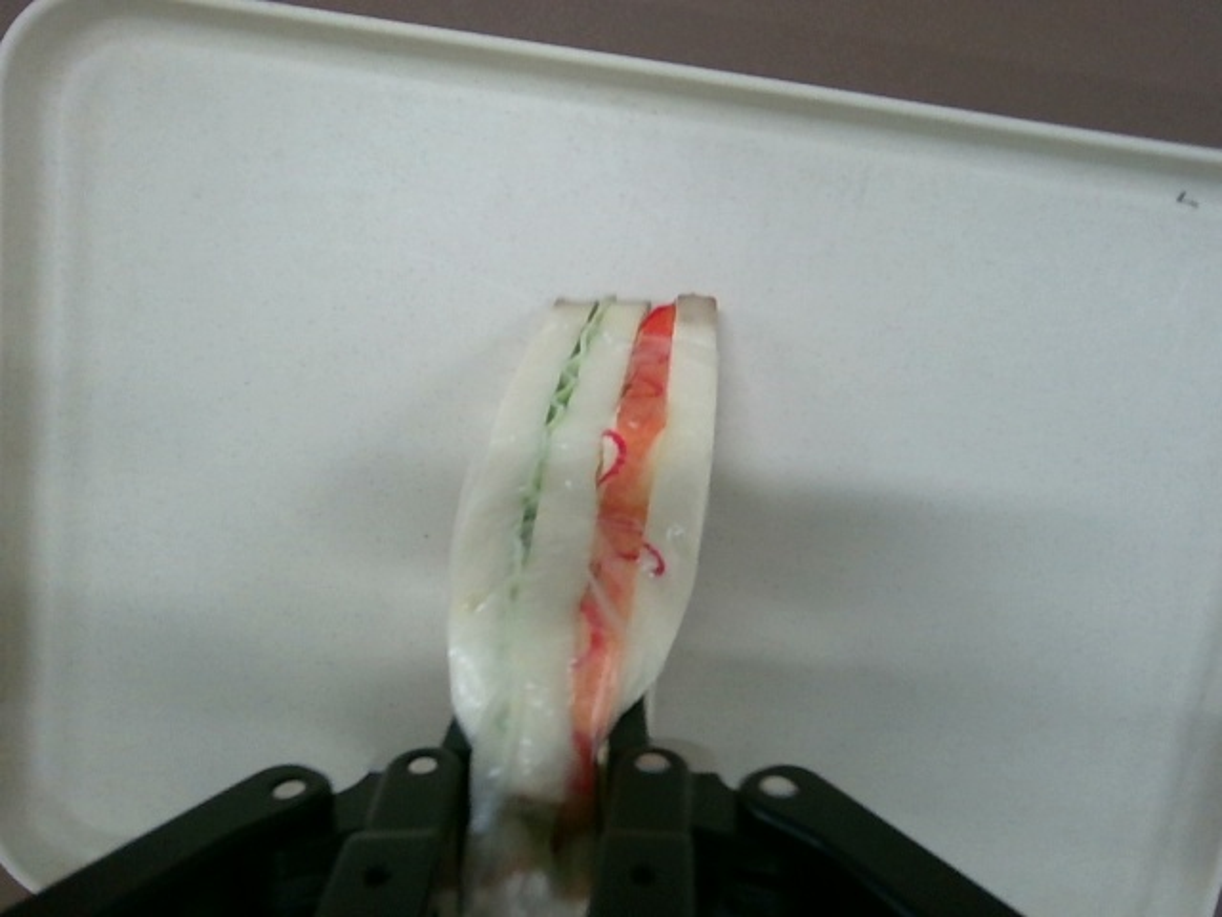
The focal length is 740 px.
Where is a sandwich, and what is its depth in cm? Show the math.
Position in the image: (583, 535)
Edges: (448, 583), (680, 622)
Apparent size = √((680 − 448)² + (622 − 583)²) = 235 px
True size ≈ 4.5 cm
Depth = focal length × true size ÷ apparent size = 740 × 4.5 ÷ 235 = 14.2 cm
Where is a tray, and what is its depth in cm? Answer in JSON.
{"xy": [955, 383], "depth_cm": 21.4}
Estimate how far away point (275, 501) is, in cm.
21.8
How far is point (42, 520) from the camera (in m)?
0.219
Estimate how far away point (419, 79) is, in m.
0.202
